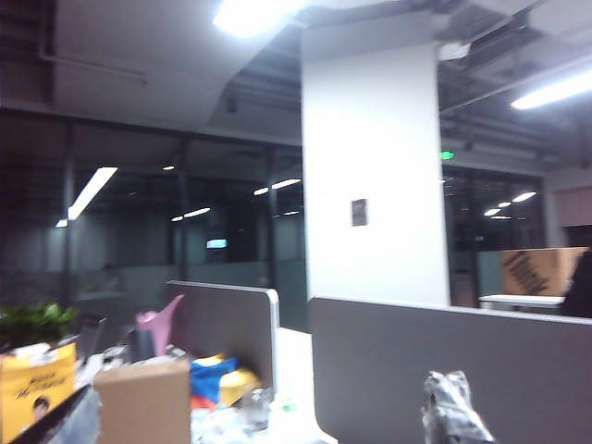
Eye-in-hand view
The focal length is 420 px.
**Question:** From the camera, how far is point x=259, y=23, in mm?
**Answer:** I'd estimate 2166 millimetres.

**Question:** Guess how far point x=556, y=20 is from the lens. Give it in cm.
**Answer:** Somewhere near 249.5 centimetres.

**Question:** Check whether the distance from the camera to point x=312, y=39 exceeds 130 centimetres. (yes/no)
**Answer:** Yes

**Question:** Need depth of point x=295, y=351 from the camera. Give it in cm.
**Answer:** The camera is 199.5 centimetres from point x=295, y=351.

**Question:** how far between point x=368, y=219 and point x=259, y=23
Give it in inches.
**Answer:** Looks like 48.4 inches.

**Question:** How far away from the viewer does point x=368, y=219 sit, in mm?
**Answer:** It's about 2513 millimetres away.

